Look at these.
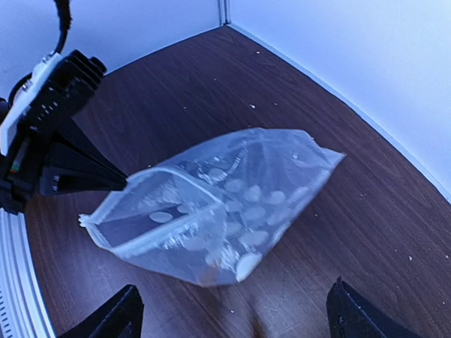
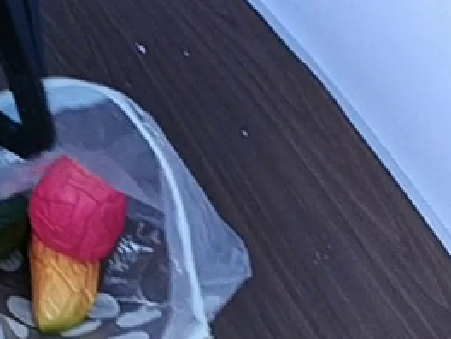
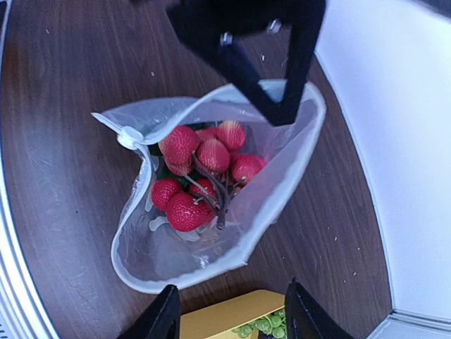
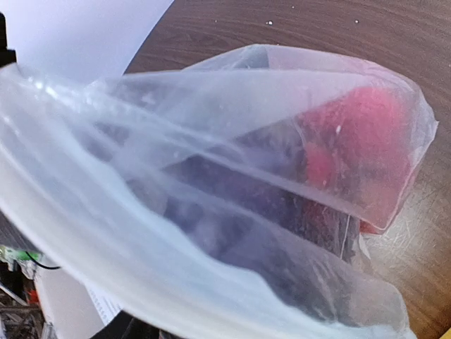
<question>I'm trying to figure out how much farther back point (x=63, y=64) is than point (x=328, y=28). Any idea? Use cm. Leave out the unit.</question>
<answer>18.3</answer>
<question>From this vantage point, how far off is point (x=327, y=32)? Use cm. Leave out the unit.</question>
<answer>27.7</answer>
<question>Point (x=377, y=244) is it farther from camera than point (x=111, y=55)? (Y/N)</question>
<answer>N</answer>
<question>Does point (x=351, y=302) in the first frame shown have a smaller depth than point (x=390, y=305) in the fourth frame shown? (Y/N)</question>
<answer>Y</answer>
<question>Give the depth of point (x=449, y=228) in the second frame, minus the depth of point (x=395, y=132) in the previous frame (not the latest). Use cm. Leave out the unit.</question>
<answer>15.7</answer>
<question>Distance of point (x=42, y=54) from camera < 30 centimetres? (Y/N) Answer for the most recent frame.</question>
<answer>N</answer>
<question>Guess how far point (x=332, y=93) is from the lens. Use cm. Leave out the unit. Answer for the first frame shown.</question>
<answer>52.2</answer>
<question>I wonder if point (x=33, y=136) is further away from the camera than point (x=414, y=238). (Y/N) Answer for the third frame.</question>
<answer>N</answer>
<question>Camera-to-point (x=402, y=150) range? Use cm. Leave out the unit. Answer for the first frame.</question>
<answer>42.9</answer>
